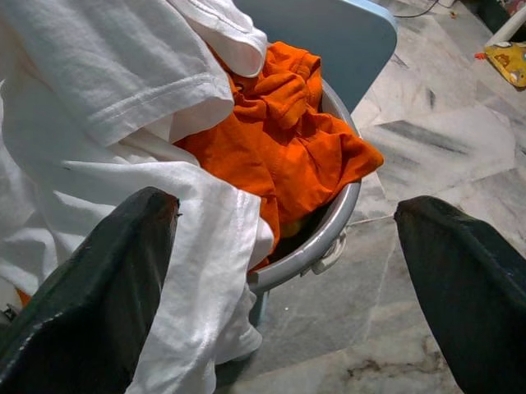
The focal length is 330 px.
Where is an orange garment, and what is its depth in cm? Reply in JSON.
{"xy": [288, 153], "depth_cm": 31.8}
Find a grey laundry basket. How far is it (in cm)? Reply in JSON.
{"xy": [318, 250], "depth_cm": 26.5}
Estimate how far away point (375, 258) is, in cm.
89.6
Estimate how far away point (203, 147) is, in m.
0.265
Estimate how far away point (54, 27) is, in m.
0.172
